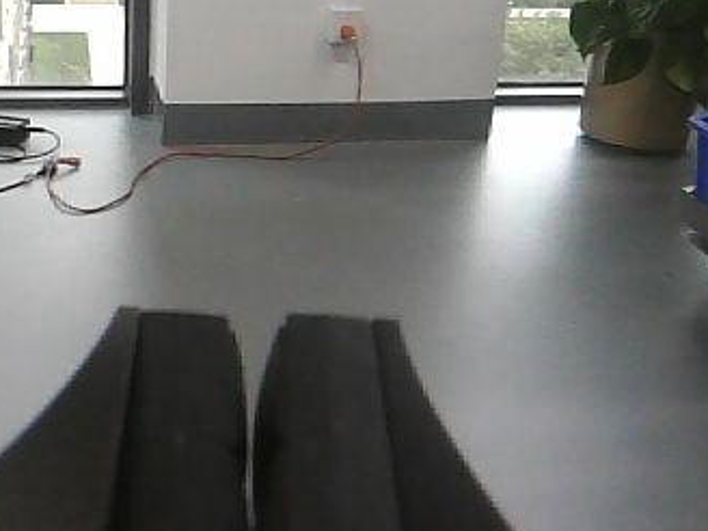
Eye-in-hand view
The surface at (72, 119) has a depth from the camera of 273cm.
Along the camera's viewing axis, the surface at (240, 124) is 267cm out.
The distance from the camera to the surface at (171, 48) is 254cm.
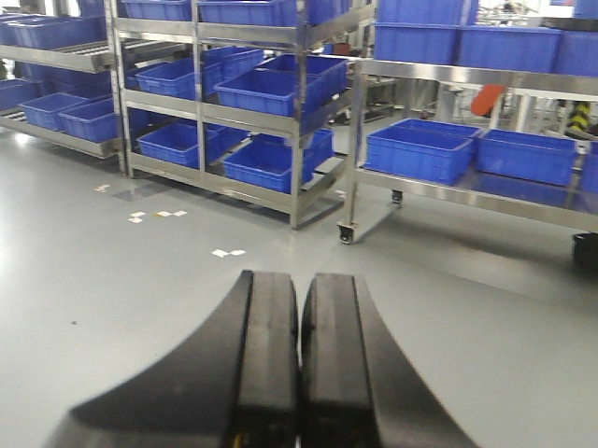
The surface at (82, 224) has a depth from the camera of 224cm.
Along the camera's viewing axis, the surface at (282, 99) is 210cm out.
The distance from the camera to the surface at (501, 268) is 204cm.
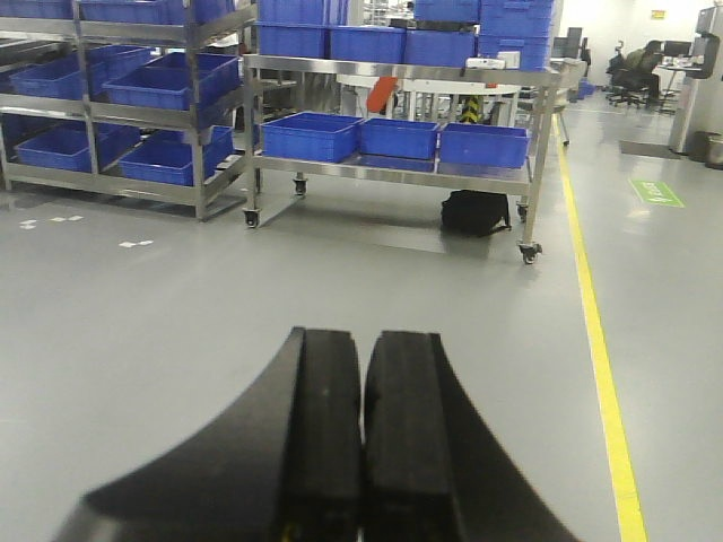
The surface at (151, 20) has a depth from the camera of 261cm.
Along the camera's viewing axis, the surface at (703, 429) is 155cm out.
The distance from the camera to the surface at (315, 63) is 250cm.
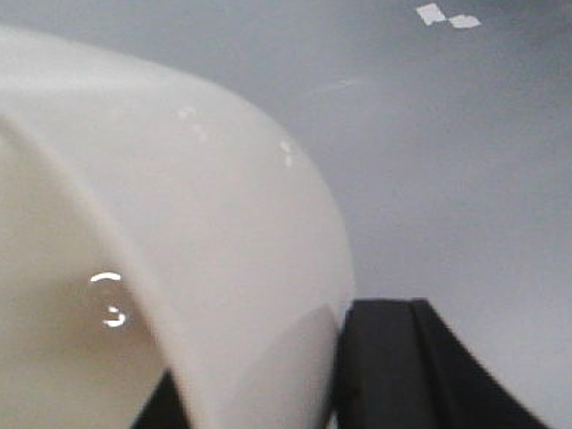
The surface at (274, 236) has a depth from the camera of 13cm.
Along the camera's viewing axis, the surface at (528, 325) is 114cm out.
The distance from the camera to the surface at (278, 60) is 157cm.
